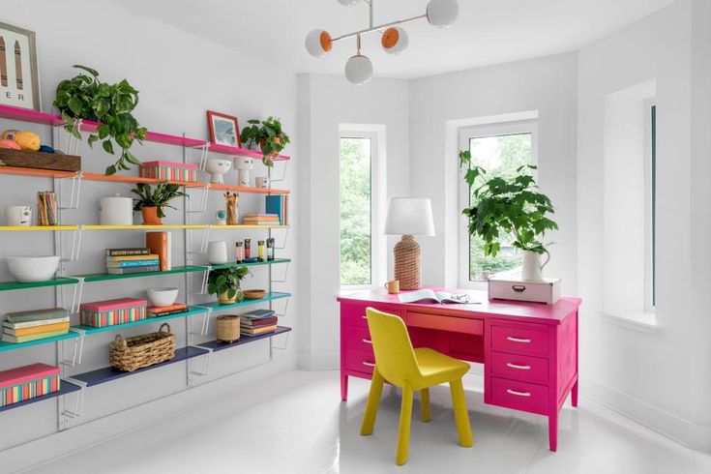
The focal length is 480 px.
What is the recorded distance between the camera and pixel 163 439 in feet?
8.86

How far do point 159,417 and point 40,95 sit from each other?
1937 millimetres

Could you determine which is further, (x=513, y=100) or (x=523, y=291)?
(x=513, y=100)

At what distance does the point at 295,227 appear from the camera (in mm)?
3971

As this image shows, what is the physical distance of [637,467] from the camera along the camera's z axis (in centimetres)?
237

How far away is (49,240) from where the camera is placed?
246 cm

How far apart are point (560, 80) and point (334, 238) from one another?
2.09 m

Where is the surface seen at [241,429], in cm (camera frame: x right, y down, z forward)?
(-67, 113, 283)

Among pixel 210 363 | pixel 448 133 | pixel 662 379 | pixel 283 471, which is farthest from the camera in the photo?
pixel 448 133

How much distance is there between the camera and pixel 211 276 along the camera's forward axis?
10.5ft

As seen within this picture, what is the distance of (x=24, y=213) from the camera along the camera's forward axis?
219cm

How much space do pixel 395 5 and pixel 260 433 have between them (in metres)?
2.57

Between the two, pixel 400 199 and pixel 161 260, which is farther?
pixel 400 199

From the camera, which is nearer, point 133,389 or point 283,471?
point 283,471

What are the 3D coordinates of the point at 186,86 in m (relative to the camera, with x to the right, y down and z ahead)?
(-1.11, -0.98, 3.14)

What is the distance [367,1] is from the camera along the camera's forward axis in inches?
103

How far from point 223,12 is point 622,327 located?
10.2 ft

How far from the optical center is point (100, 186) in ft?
8.74

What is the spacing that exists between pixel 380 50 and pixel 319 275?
5.86 ft

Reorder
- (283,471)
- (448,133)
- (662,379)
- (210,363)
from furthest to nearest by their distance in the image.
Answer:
1. (448,133)
2. (210,363)
3. (662,379)
4. (283,471)

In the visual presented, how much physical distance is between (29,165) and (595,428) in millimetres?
3265

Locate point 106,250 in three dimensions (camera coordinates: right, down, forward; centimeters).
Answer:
(-138, 7, 268)

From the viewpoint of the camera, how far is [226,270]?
320cm
